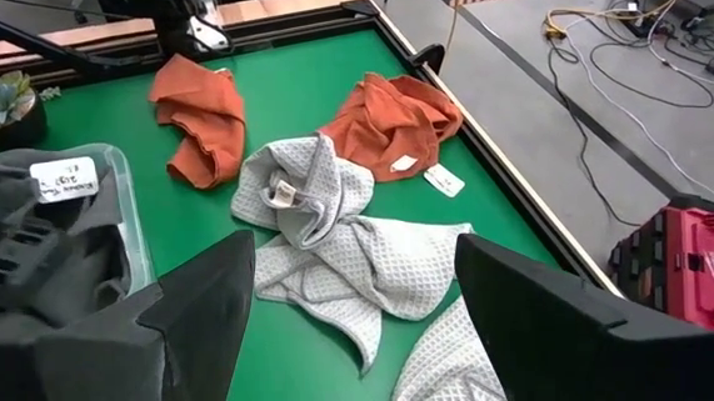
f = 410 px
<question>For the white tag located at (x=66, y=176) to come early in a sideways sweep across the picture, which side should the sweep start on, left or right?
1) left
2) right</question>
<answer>1) left</answer>
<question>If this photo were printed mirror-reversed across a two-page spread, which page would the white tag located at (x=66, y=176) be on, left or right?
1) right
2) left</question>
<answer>1) right</answer>
